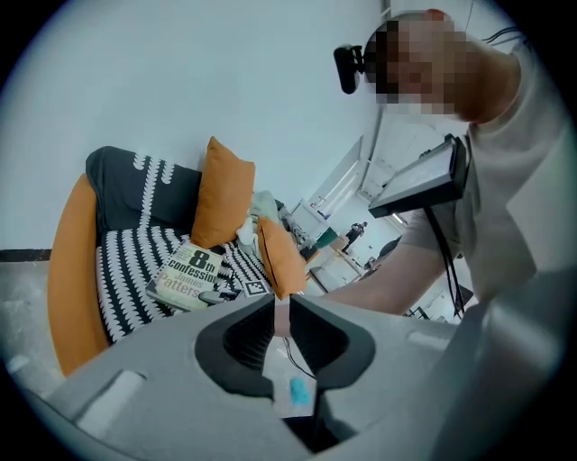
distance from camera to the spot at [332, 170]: 1.94 metres
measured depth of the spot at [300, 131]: 0.94 metres
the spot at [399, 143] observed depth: 1.88 metres
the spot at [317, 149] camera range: 1.29 metres
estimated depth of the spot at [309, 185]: 1.75 metres
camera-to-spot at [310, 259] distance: 1.43 metres
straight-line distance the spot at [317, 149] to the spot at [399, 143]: 2.04 metres
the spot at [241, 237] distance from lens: 0.78 metres
